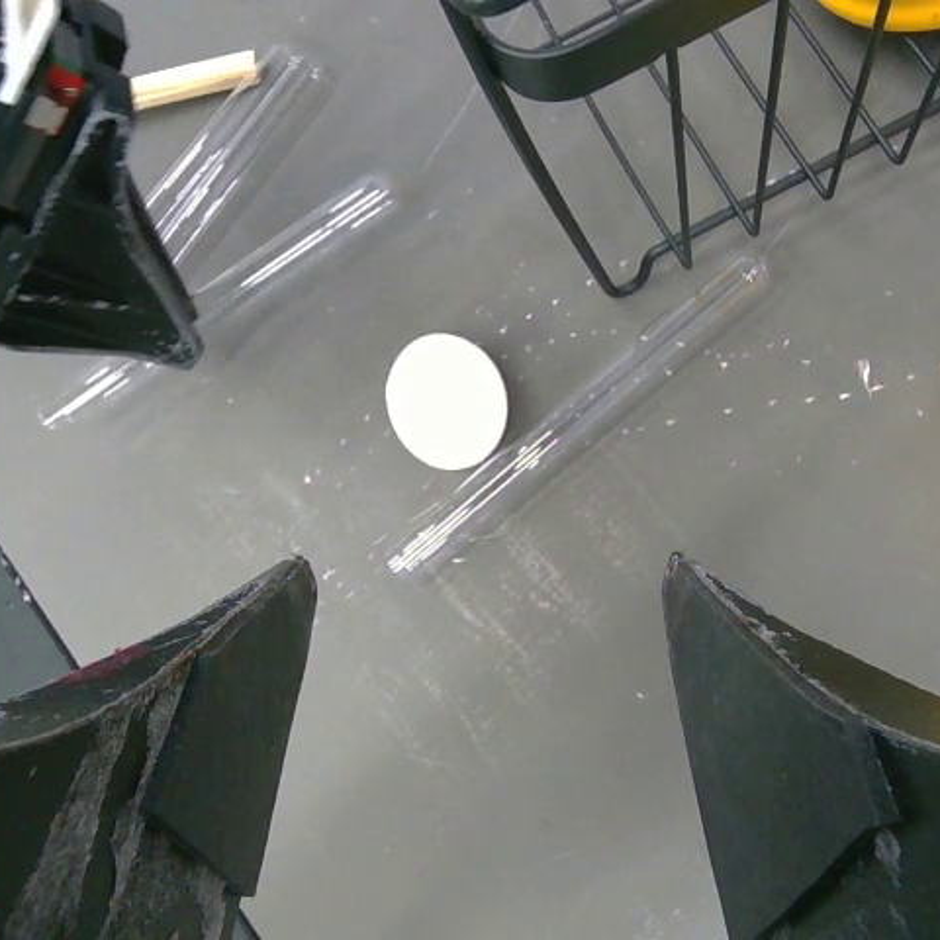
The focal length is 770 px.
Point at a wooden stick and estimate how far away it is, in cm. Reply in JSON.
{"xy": [208, 77], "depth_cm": 36.2}
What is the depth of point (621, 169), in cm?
31.0
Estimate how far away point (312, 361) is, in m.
0.333
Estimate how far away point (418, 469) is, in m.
0.311
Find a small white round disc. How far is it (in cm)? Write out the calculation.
Pixel: (443, 386)
Edges: (446, 333), (446, 469)
Size in the image = 469 - 333 = 136 px
Physical size ~ 5.2 cm
Distance from the camera = focal length * physical size / size in the image = 770 * 5.2 / 136 = 29.4 cm
